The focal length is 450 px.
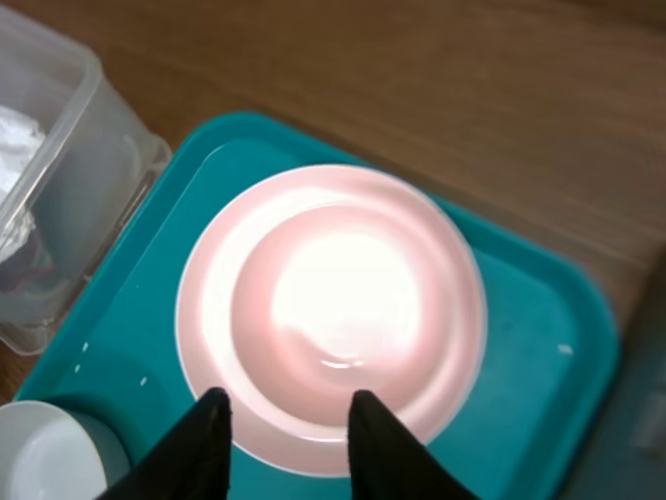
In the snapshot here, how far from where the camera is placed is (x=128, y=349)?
303 millimetres

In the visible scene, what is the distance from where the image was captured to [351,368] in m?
0.28

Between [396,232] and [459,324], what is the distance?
0.07 meters

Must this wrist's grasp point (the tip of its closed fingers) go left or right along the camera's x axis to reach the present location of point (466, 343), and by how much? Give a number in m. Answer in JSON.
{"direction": "right", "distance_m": 0.086}

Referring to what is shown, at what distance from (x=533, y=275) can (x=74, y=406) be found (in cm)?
31.6

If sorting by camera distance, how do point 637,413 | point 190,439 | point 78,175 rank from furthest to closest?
point 78,175
point 637,413
point 190,439

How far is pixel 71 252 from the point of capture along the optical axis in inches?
11.74

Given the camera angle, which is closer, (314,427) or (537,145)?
(314,427)

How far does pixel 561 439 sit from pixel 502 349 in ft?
0.17

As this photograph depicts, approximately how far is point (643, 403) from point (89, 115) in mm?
321

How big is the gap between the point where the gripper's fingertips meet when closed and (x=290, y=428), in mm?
197

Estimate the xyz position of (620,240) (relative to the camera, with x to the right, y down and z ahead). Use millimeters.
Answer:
(172, -5, 287)

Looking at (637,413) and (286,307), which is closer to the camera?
(637,413)

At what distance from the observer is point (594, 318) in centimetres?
26.5

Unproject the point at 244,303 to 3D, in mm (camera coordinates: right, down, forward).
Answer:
(-60, 36, 298)

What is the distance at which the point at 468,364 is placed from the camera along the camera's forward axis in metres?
0.26

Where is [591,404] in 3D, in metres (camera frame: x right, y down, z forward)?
(0.136, 0.082, 0.252)

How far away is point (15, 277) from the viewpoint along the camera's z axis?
25.8 centimetres

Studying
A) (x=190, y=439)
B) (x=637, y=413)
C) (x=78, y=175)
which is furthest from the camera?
(x=78, y=175)

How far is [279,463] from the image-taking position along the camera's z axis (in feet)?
0.86

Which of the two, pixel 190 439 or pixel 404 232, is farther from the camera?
pixel 404 232

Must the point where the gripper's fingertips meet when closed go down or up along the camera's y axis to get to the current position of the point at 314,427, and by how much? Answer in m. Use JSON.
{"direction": "down", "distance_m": 0.073}

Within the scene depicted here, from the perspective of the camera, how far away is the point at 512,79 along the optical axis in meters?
0.32

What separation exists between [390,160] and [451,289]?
0.10 m

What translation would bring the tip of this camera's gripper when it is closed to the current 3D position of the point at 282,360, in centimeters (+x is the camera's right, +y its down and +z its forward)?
(-2.3, 3.6, 19.3)

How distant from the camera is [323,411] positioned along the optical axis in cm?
27.6

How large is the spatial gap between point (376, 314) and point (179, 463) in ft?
0.77
